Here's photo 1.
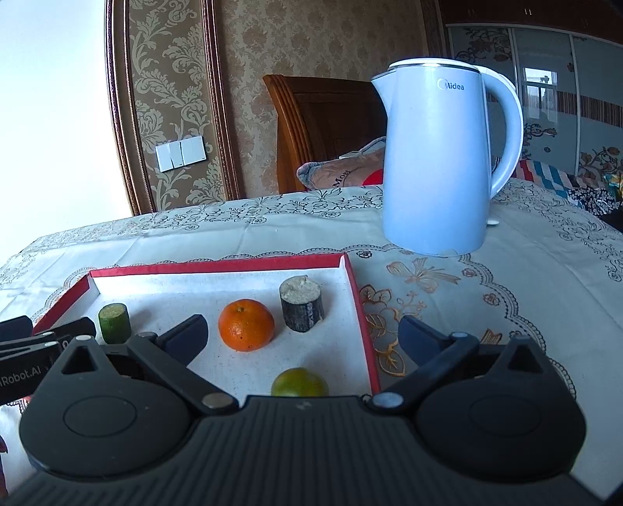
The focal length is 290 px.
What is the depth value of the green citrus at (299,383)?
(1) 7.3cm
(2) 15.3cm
2
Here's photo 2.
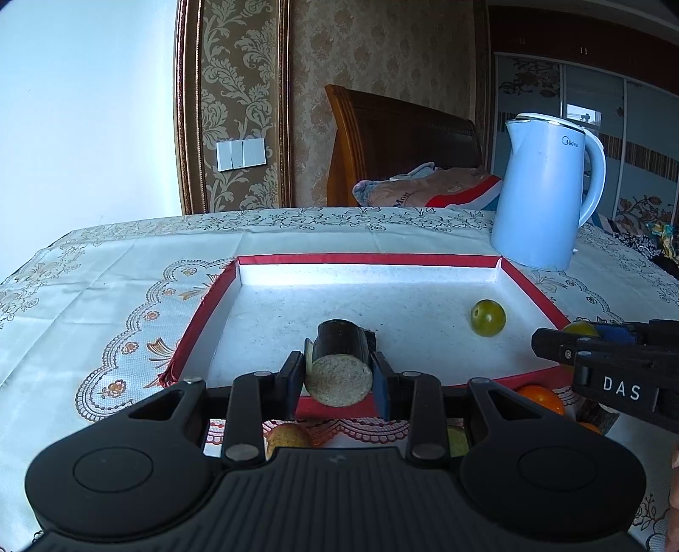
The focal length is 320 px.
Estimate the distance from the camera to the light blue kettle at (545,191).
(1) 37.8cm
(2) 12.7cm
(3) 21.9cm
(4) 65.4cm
1
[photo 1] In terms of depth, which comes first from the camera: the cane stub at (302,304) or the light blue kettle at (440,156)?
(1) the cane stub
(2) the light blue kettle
1
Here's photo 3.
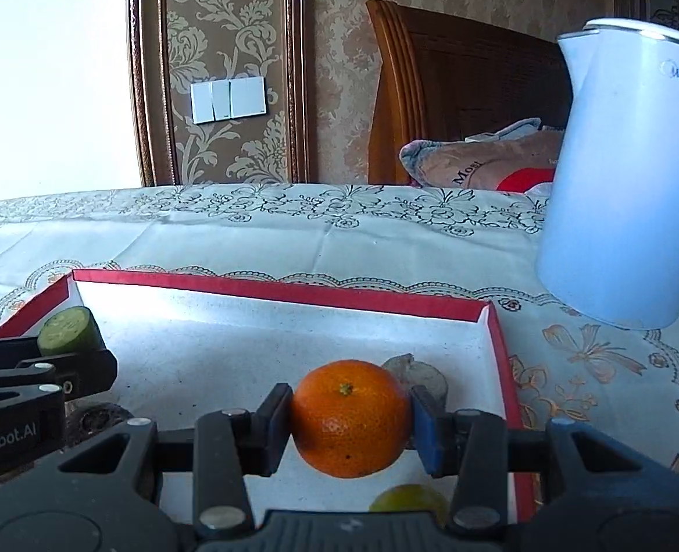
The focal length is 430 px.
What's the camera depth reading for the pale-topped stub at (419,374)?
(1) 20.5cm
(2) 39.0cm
1
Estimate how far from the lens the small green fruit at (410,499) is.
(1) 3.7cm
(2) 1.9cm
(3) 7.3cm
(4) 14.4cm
4
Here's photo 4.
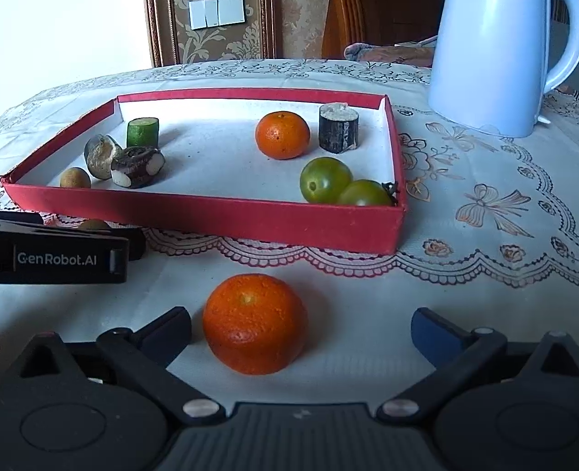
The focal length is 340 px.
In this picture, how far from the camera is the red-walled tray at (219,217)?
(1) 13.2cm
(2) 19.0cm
2
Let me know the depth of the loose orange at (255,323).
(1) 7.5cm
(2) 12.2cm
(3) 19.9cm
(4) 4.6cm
2
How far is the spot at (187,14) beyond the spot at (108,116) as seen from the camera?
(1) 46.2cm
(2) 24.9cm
1
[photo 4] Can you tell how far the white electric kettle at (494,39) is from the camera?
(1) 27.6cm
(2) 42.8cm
1
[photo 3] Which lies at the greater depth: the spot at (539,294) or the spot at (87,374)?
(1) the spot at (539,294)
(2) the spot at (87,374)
1
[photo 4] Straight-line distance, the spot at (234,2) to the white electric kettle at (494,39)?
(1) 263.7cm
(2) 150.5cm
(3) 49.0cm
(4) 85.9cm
4
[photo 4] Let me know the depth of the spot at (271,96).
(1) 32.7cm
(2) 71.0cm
1
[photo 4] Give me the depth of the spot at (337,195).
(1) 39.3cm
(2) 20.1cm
2
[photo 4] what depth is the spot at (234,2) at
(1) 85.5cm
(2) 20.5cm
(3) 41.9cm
1
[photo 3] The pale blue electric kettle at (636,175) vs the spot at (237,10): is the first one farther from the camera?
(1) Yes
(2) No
2
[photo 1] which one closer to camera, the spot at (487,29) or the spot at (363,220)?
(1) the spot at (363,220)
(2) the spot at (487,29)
1
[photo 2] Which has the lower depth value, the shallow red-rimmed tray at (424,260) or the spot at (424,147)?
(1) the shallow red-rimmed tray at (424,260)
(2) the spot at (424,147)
1
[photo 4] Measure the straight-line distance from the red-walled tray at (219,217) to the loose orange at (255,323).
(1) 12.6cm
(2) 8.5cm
2
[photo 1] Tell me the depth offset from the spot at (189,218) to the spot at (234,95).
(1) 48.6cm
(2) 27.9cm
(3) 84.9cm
1
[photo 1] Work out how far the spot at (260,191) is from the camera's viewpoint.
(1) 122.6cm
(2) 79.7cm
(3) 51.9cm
1
